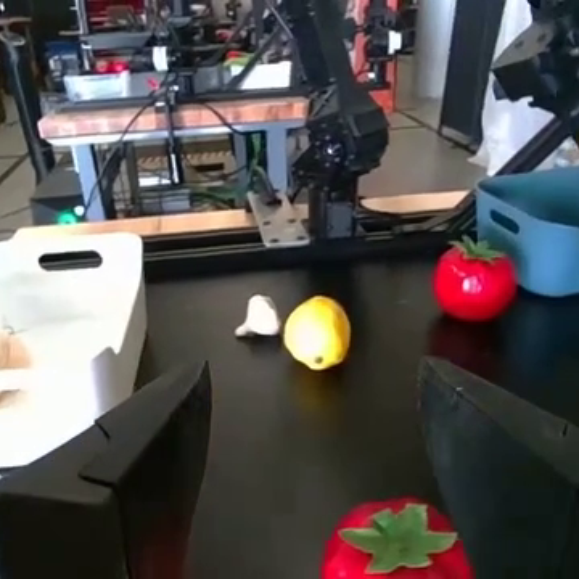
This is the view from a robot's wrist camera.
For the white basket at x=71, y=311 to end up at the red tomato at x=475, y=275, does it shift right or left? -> right
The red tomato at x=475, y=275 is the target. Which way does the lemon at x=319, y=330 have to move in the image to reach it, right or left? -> right
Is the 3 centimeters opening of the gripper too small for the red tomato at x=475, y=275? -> Yes.
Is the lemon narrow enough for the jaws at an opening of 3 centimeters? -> No.
